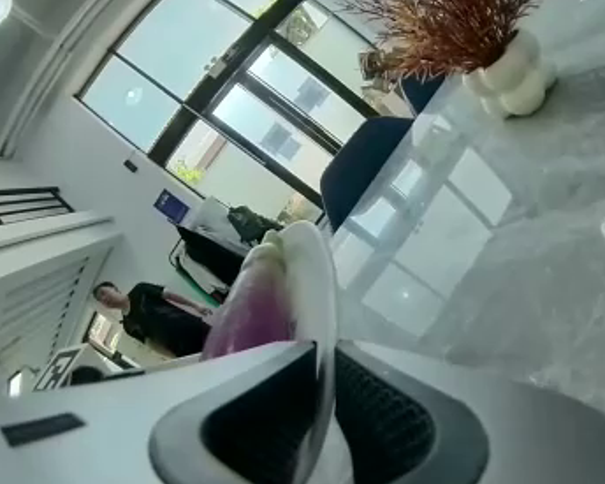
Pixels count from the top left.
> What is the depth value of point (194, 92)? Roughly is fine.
339 centimetres
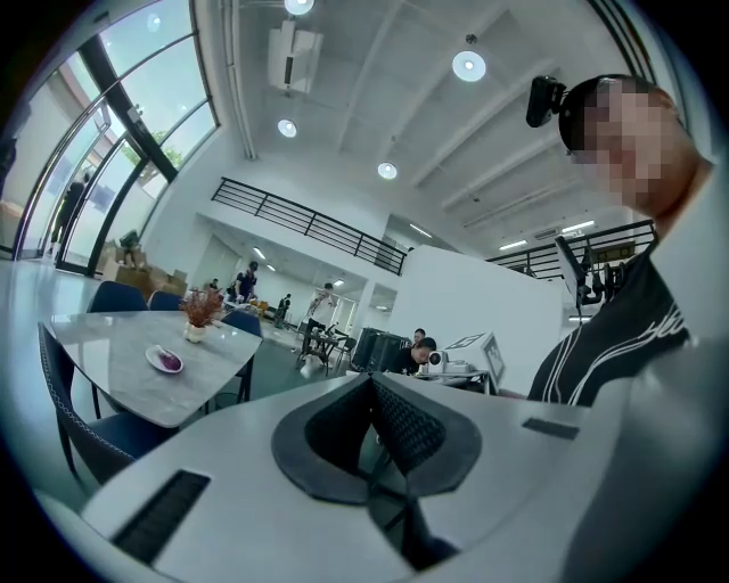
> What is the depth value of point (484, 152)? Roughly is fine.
329 centimetres
